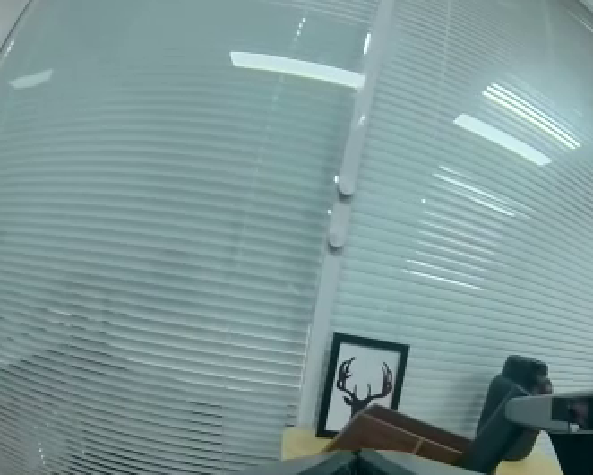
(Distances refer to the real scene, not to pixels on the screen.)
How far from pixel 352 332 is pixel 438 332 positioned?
7.61 inches

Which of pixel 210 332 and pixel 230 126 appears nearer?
pixel 210 332

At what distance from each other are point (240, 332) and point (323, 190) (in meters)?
0.31

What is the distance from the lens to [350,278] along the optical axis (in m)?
0.52

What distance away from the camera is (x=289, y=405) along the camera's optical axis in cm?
47.4

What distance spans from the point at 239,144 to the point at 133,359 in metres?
0.47

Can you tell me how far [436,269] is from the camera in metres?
0.52

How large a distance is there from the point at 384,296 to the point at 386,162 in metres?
0.28

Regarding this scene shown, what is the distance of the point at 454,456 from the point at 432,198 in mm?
487

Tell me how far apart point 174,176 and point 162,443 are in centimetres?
55.3

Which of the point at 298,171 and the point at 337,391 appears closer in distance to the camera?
the point at 337,391

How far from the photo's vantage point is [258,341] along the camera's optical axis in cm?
49.7

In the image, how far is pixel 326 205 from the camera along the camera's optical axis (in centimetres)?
53.2

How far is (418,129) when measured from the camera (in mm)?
557

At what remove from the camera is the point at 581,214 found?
1.749 feet

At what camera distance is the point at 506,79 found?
22.89 inches

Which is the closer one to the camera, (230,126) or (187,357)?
(187,357)

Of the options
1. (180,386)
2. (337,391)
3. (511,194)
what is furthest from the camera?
(511,194)

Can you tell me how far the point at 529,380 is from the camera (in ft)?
1.12

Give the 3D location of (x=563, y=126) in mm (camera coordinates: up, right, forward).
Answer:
(391, 739, 568)

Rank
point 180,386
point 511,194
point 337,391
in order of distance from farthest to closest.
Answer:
point 511,194 > point 180,386 > point 337,391

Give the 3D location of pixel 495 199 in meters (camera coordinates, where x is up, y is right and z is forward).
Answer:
(0.113, 0.450, 0.537)

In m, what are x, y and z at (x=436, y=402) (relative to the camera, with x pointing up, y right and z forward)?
(-0.361, 0.306, 0.470)
